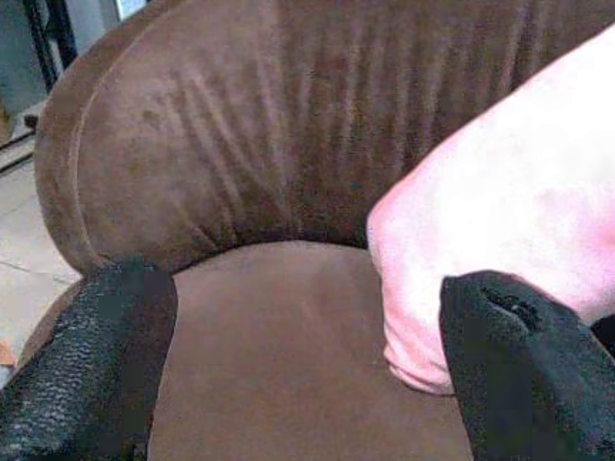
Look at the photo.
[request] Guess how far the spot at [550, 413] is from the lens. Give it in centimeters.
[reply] Close to 7cm.
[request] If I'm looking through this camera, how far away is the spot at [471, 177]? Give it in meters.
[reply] Estimated at 0.54m.
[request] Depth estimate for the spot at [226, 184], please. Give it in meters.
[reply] I'd say 0.75m.
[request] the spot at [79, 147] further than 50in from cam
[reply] no
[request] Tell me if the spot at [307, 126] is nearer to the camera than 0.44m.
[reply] no
